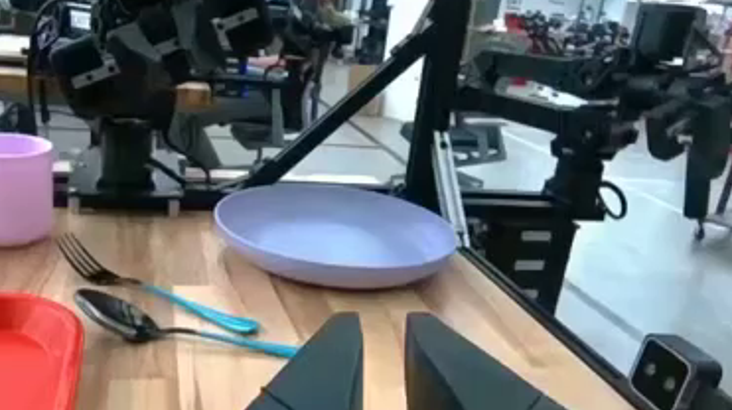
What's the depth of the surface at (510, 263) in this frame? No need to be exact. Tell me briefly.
Estimated at 870 millimeters.
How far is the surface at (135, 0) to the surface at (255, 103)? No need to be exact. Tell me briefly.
About 2243 millimeters apart.
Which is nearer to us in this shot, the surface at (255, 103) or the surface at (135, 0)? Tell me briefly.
The surface at (135, 0).
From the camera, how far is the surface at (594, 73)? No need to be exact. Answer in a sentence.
It's about 851 millimeters away.
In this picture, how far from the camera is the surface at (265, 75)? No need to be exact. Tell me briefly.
Estimated at 2377 millimeters.
